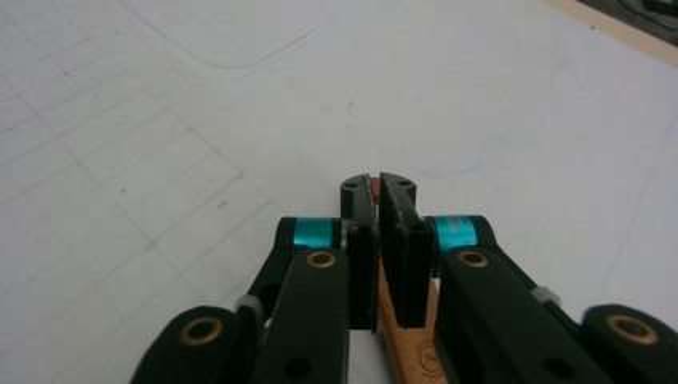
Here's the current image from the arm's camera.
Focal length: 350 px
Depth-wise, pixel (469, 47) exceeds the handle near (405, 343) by 11 centimeters.
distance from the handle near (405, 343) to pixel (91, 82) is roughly 20 centimeters
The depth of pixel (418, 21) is 24 centimeters.
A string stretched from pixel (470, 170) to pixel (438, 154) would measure 2 centimeters.
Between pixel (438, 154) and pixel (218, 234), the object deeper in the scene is pixel (438, 154).
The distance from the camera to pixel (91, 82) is 18 centimeters.
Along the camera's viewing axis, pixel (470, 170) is 17 centimeters out.
